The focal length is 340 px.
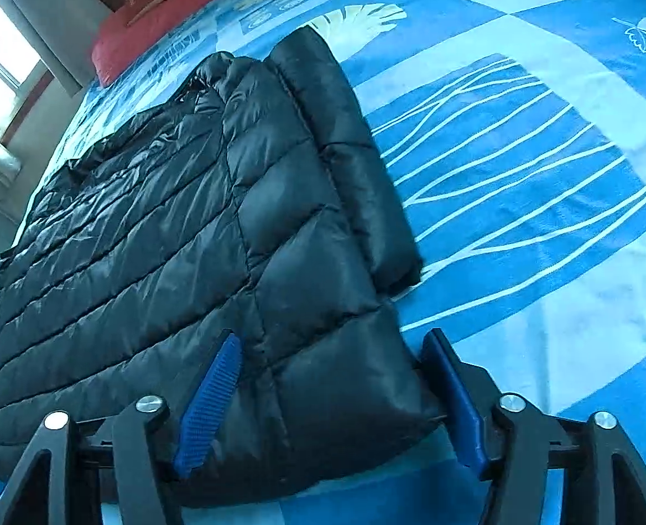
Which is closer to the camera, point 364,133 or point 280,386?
point 280,386

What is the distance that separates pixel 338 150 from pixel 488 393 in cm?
10.8

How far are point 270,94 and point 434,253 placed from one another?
12.0cm

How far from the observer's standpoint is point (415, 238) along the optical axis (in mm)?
136

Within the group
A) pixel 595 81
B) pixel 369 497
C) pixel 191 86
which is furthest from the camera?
pixel 191 86

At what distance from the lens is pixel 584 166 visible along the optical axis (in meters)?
0.11

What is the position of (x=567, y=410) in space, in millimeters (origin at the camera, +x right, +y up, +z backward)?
(76, -47, -80)

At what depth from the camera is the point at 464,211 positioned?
13.0 centimetres

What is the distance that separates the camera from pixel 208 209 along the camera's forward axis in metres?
0.16

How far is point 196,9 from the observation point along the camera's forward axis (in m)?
0.84

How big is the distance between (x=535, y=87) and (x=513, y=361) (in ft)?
0.47

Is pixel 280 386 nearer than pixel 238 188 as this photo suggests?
Yes

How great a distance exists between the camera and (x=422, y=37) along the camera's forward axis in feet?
0.67

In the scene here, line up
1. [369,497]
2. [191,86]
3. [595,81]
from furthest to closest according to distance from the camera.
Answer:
[191,86] > [595,81] > [369,497]

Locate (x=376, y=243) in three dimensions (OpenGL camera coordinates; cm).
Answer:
(1.9, 0.7, -11.9)

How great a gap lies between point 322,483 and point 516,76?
8.56 inches

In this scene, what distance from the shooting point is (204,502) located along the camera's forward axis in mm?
106

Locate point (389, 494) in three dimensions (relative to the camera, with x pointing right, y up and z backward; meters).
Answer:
(0.022, -0.078, -0.094)

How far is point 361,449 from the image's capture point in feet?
0.30

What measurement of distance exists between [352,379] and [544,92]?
0.17 m

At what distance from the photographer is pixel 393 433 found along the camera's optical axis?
0.281 feet

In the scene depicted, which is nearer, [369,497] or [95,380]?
[369,497]

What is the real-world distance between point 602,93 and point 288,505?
240 mm
